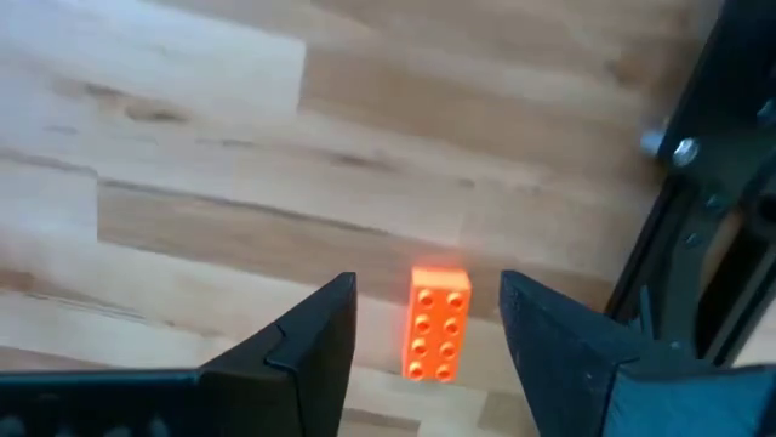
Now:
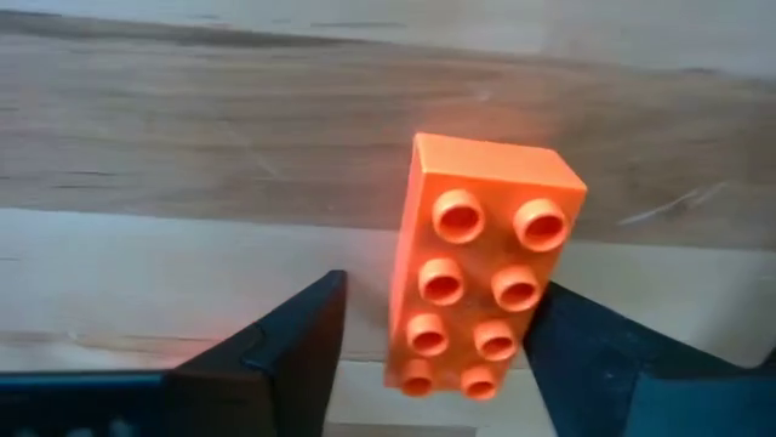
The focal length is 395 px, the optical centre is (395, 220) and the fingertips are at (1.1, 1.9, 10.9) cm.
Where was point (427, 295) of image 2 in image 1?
[418, 330]
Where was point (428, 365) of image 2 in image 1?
[420, 362]
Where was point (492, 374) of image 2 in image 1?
[448, 367]
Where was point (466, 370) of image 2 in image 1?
[436, 365]
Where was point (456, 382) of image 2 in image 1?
[433, 371]
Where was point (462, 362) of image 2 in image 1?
[434, 361]
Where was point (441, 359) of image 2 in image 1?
[426, 359]
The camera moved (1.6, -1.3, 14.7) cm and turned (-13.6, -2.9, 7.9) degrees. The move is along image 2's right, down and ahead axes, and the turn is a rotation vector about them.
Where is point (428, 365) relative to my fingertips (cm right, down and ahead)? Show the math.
Same point in image 1: (420, 362)
Lens distortion: small
With the camera's turn undone = (420, 362) rotated by (13.6, 2.9, -7.9) degrees = (450, 258)
Disparity in y = 258 - 365 = -107 px
Pixels from centre = 258 - 220 = 38 px
Depth = (focal length * move down - pixels from centre * move ahead) / disparity = (395 * (-1.3) - 38 * 14.7) / (-107) = (-513.5 - 558.6) / (-107) = -1072.1 / (-107) = 10.0 cm
Right of the camera = (x - centre x) * depth / focal length = (428 - 395) * 10.0 / 395 = 0.8 cm
Down from the camera = (y - centre y) * depth / focal length = (365 - 220) * 10.0 / 395 = 3.7 cm
Offset = (right, down, depth) - fingertips = (0.8, 3.7, 10.0) - (1.1, 1.9, 10.9) = (-0.3, 1.8, -0.9) cm
Is that point where the fingertips would close? maybe
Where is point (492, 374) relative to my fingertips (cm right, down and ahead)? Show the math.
Same point in image 1: (448, 367)
Lens distortion: small
With the camera's turn undone = (448, 367) rotated by (13.6, 2.9, -7.9) degrees = (478, 259)
Disparity in y = 259 - 374 = -115 px
Pixels from centre = 259 - 220 = 39 px
Depth = (focal length * move down - pixels from centre * move ahead) / disparity = (395 * (-1.3) - 39 * 14.7) / (-115) = (-513.5 - 573.3) / (-115) = -1086.8 / (-115) = 9.5 cm
Right of the camera = (x - centre x) * depth / focal length = (492 - 395) * 9.5 / 395 = 2.3 cm
Down from the camera = (y - centre y) * depth / focal length = (374 - 220) * 9.5 / 395 = 3.7 cm
Offset = (right, down, depth) - fingertips = (2.3, 3.7, 9.5) - (1.1, 1.9, 10.9) = (1.2, 1.8, -1.4) cm
Is that point where the fingertips would close? maybe
